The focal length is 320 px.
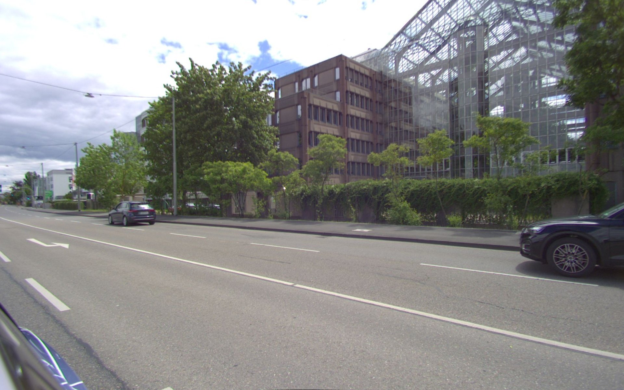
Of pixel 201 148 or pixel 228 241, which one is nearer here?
pixel 228 241

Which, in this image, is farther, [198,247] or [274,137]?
[274,137]

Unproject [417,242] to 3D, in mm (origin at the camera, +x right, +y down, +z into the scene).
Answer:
(3678, 1581, 10835)

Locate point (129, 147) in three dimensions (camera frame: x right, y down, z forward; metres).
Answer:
(-23.24, -5.92, 42.41)

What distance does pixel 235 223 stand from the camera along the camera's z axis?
1900 cm

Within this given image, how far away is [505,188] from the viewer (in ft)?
41.5

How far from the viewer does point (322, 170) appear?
63.3 feet

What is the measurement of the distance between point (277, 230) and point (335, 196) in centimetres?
605

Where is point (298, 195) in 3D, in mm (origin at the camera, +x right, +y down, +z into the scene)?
(-608, 123, 22675)

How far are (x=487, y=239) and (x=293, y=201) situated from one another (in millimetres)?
14842

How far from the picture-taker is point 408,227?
45.4ft

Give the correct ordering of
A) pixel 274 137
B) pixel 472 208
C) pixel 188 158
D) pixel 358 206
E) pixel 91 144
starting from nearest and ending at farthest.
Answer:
pixel 472 208, pixel 358 206, pixel 188 158, pixel 274 137, pixel 91 144

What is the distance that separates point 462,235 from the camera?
11.1 m

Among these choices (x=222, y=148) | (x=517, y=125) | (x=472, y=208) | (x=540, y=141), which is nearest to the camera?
(x=517, y=125)

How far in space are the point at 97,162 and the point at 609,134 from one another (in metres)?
47.4

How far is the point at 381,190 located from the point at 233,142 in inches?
610

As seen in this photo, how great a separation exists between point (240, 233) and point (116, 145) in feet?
114

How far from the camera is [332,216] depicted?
69.2 ft

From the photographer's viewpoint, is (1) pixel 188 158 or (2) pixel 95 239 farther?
(1) pixel 188 158

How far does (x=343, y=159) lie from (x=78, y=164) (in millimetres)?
48524

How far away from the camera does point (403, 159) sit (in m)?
15.8

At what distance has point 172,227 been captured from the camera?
19.7 m

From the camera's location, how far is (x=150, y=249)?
10.1 metres
